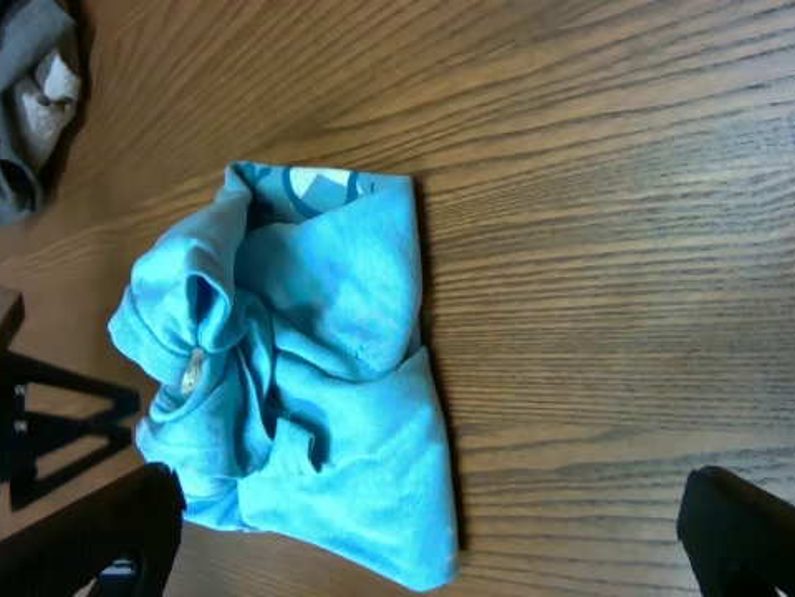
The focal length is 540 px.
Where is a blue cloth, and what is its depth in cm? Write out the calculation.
Location: (264, 317)
Edge pixels: (247, 163), (299, 537)
Size in the image = sqrt((299 - 247)^2 + (537 - 163)^2) = 378 px
True size ≈ 21.2 cm
Depth = focal length * true size / size in the image = 540 * 21.2 / 378 = 30.3 cm
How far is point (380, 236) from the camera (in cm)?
25.3
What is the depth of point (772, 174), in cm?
17.8
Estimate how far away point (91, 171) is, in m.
0.451
